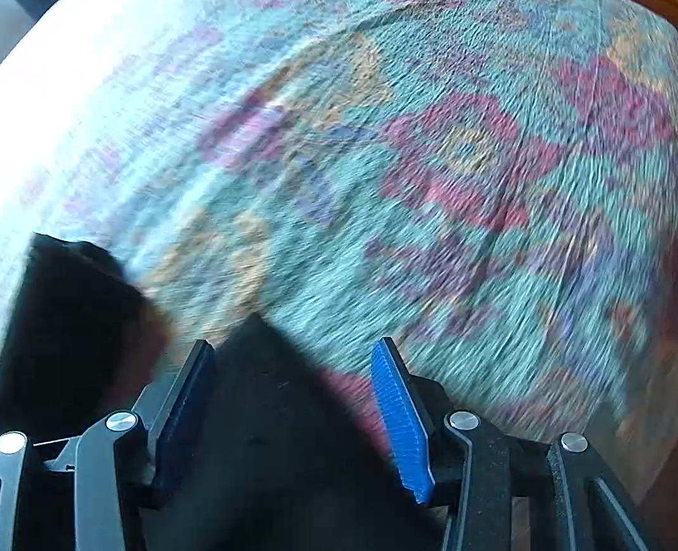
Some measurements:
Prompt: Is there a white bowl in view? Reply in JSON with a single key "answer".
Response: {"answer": "no"}

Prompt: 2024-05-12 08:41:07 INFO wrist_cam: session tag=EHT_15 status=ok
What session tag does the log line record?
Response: EHT_15

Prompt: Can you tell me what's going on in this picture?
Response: A two-fingered gripper hovers over dark fabric lying on a colourful, flower-patterned cloth.

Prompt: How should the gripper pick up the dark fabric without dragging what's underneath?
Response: Pinch a raised fold and lift gently.

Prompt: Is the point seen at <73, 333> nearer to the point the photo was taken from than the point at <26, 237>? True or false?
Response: true

